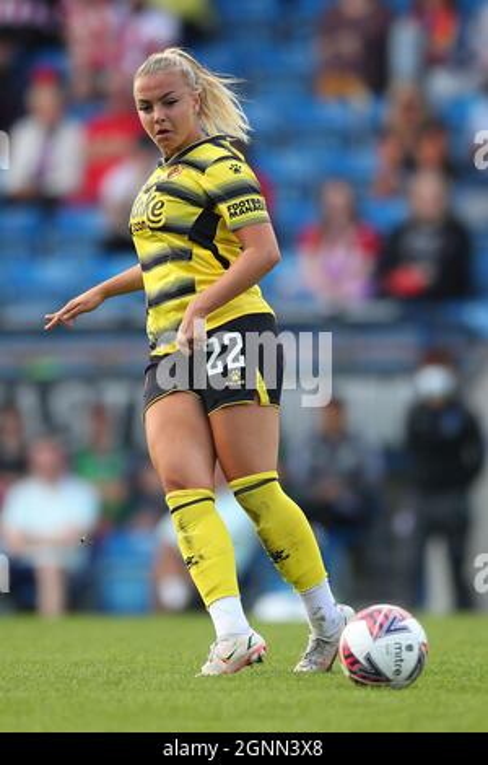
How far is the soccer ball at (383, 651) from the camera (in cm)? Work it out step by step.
Edge pixels: (339, 646), (427, 646)
Real size ≈ 29.9 cm
Apparent size = 427 - 339 = 88 px
Focal length ≈ 1910 px
Distance from the camera = focal length * real size / apparent size = 1910 * 29.9 / 88 = 649.0 cm
